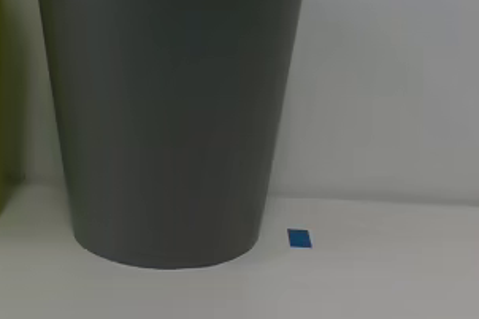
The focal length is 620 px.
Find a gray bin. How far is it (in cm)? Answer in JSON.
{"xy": [168, 88], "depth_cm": 40.2}
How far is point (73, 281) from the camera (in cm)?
44.2
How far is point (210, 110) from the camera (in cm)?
41.7
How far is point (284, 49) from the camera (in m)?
0.439
